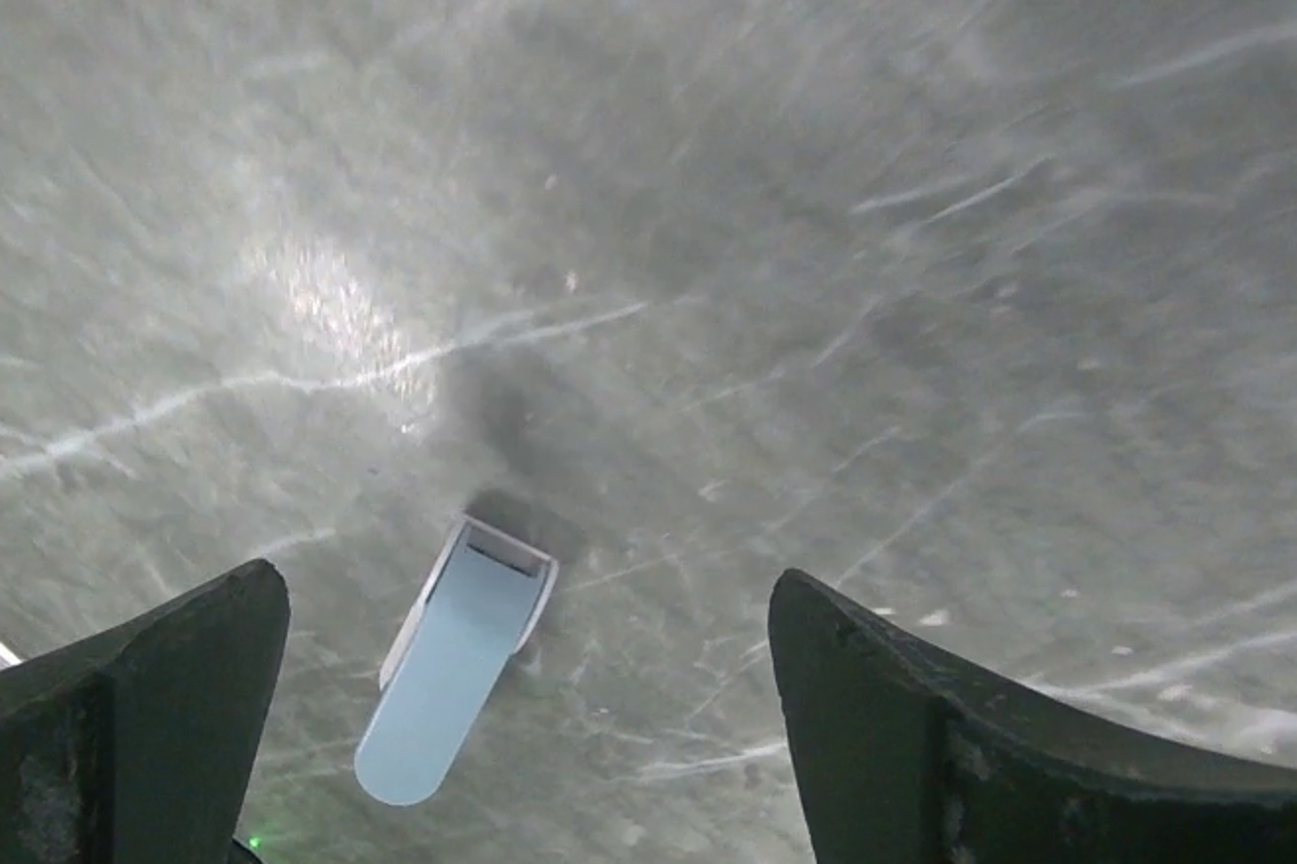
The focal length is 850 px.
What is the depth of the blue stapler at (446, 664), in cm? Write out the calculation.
Actual span ~ 6.9 cm
Edges: (375, 798), (514, 540)
Span in pixels = sqrt((514 - 375)**2 + (798 - 540)**2) = 293 px
Depth = focal length * actual span / span in pixels = 850 * 6.9 / 293 = 20.0 cm
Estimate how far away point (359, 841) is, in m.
0.263
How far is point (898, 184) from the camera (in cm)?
18.2
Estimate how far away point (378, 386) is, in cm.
20.9
